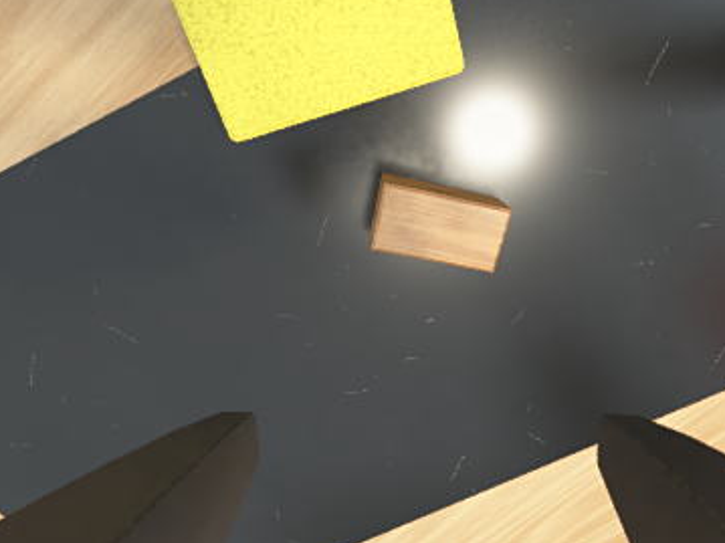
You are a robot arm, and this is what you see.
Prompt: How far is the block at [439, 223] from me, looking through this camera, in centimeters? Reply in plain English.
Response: Relative to the camera, the block at [439, 223] sits at a depth of 21.5 cm.

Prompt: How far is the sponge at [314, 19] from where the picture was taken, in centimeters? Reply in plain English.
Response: From the viewpoint of this photo, the sponge at [314, 19] is 18.6 cm away.

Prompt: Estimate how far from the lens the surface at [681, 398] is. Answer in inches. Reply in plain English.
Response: Along the camera's viewing axis, the surface at [681, 398] is 10.9 in out.

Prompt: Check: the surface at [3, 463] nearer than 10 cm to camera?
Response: Nope

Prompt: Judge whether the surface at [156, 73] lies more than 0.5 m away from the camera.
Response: Nope

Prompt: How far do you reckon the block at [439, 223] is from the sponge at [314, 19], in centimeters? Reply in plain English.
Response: The distance separating the block at [439, 223] and the sponge at [314, 19] is roughly 8.8 cm.

